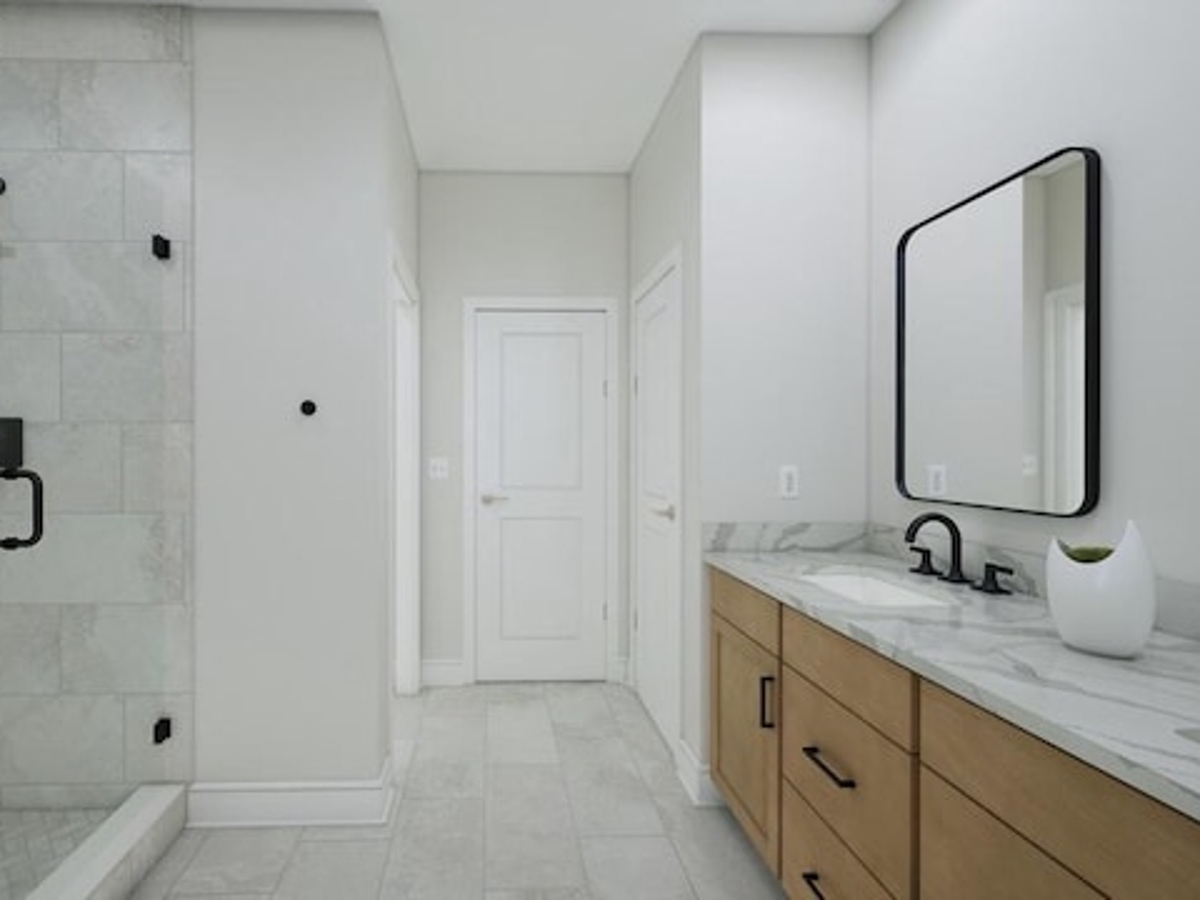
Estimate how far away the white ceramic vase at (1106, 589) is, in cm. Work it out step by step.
Opposite edges: (1128, 521), (1128, 659)
Actual size ≈ 23.0 cm
Size in pixels = 659 - 521 = 138 px
Focal length ≈ 670 px
Distance = focal length * actual size / size in pixels = 670 * 23.0 / 138 = 111.7 cm
